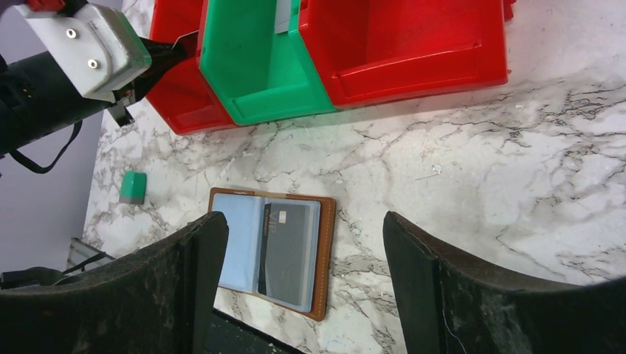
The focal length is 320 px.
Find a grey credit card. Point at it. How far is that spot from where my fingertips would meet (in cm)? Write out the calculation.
Where the fingertips would meet: at (303, 219), depth ≈ 14.9 cm
Grey credit card: at (283, 237), depth ≈ 29.1 cm
Forward = object depth − fingertip depth = 29.1 − 14.9 = 14.2 cm
Right of the fingertips ≈ -2.3 cm
Down from the fingertips ≈ 3.5 cm
Straight-line distance = √(forward² + right² + down²) = √(14.2² + (-2.3)² + 3.5²) = 14.8 cm
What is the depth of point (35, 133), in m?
0.252
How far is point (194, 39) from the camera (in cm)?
33.2
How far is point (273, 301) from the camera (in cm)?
28.9
